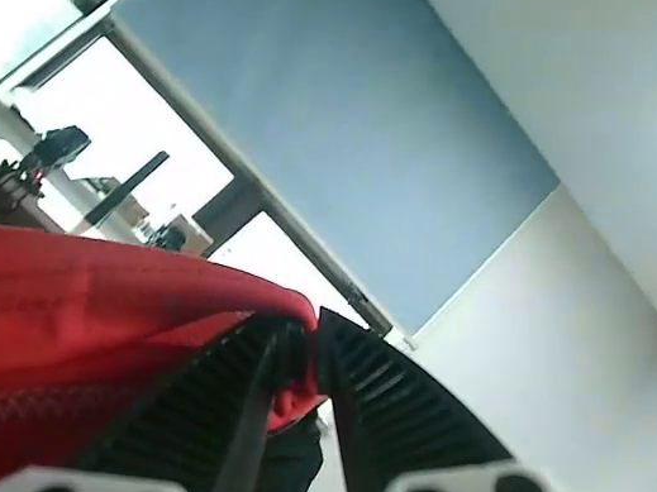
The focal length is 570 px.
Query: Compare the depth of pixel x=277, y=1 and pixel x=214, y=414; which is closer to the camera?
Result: Pixel x=214, y=414 is closer to the camera.
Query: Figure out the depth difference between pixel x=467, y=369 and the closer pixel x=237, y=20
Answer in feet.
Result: About 1.9 ft further away.
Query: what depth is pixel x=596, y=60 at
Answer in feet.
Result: 6.3 ft, roughly.
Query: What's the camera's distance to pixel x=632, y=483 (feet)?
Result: Depth: 8.7 ft.
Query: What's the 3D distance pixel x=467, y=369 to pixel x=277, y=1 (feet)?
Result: approx 5.9 ft
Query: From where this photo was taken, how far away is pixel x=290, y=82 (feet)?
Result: It's about 7.2 ft away.
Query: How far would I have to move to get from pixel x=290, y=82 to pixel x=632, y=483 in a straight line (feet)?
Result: I'd say 7.8 ft.
